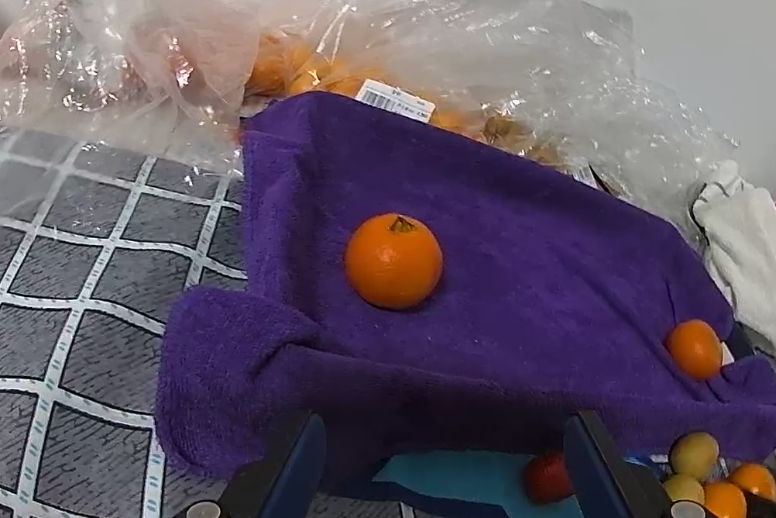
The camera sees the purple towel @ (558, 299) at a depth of 29 centimetres.
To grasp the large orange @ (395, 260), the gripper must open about 4 centimetres.
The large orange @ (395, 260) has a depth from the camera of 20 centimetres.
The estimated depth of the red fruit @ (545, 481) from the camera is 17 centimetres.
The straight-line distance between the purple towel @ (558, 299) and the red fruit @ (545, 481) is 14 centimetres.
